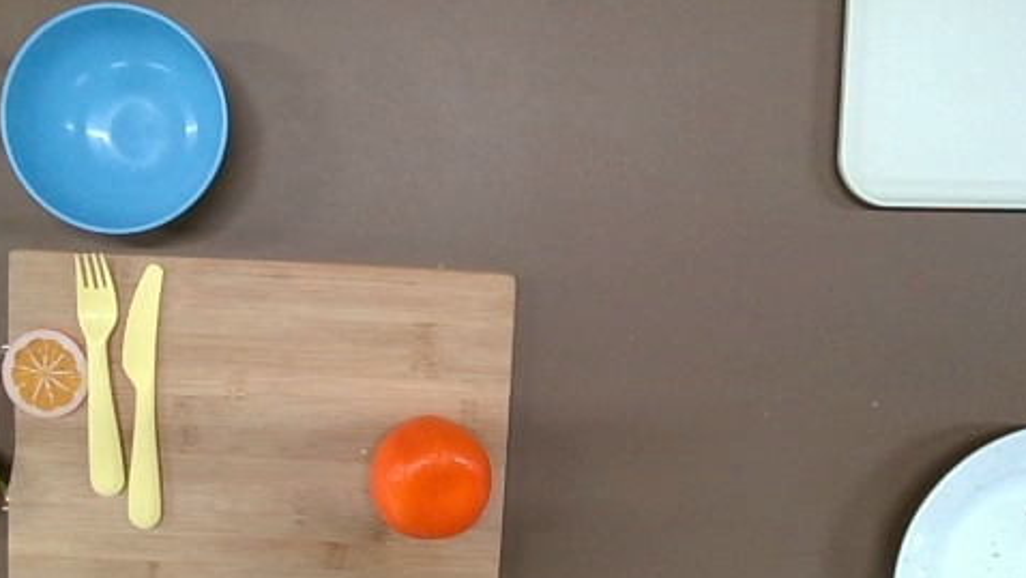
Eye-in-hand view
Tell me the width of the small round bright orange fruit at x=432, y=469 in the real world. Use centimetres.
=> ~7.1 cm.
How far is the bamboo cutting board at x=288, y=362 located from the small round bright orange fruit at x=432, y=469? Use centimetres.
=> ~12.6 cm.
